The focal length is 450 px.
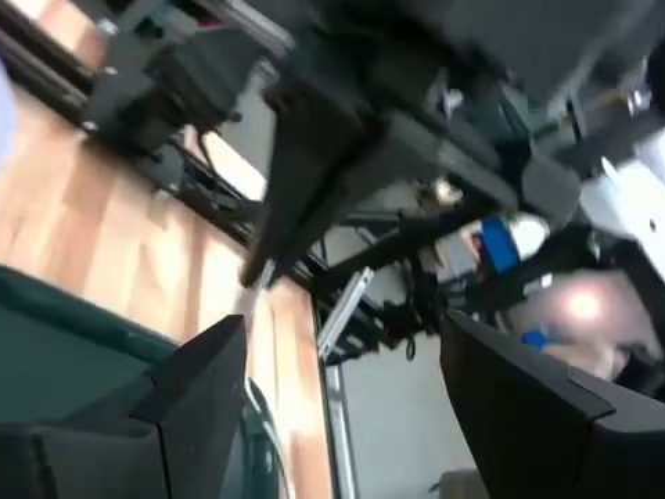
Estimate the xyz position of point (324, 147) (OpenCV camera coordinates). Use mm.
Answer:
(-3, -35, 155)

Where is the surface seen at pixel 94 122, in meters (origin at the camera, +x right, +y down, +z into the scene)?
(-0.241, -0.128, 0.436)

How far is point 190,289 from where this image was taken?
486 mm

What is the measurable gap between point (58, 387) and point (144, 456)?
32.4 cm

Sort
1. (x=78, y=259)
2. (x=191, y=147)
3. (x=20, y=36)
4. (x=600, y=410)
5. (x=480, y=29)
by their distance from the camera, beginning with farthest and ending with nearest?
(x=191, y=147) > (x=20, y=36) > (x=78, y=259) > (x=480, y=29) > (x=600, y=410)

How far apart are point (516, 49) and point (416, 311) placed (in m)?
0.788

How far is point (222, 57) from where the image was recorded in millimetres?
422

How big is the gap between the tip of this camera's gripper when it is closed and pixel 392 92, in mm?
84

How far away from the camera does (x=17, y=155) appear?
36.7 cm

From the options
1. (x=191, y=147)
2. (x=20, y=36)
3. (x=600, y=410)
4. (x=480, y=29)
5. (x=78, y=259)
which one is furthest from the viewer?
(x=191, y=147)

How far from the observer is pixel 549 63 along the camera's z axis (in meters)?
0.120

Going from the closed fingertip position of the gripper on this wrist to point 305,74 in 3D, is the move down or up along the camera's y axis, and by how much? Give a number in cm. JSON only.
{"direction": "up", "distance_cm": 7.5}

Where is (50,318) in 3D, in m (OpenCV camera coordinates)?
(-0.214, 0.052, 0.323)

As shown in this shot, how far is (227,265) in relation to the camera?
56.8 centimetres

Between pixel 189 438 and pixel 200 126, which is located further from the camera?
pixel 200 126

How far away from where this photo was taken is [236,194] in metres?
0.622

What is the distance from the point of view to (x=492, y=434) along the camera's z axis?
84mm

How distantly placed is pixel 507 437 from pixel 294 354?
54.7cm

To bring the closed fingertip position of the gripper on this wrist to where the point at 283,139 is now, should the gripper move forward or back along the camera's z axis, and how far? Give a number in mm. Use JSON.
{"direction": "forward", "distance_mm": 46}

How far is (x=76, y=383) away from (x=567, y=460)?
0.352m

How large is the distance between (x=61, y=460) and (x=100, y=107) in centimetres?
49.7

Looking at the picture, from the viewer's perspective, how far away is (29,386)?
0.965 ft

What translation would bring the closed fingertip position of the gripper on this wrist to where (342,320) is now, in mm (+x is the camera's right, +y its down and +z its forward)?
(12, 88, 577)

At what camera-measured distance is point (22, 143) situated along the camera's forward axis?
377mm

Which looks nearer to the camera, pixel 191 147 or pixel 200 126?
pixel 200 126

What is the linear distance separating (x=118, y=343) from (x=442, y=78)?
0.332 meters

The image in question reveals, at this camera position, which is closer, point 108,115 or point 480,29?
point 480,29
